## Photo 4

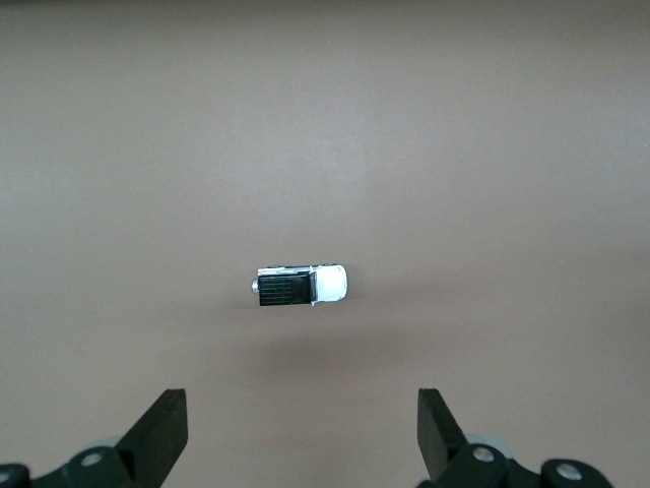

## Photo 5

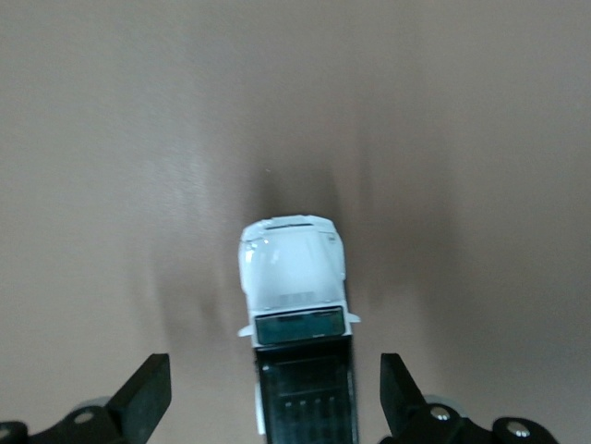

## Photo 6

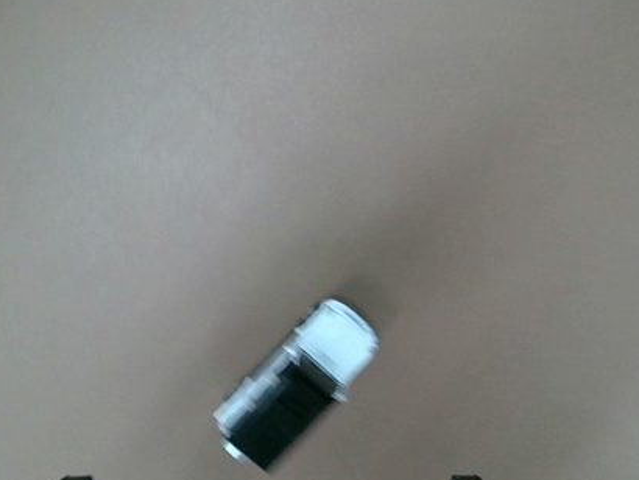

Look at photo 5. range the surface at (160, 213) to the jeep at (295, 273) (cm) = 7.8
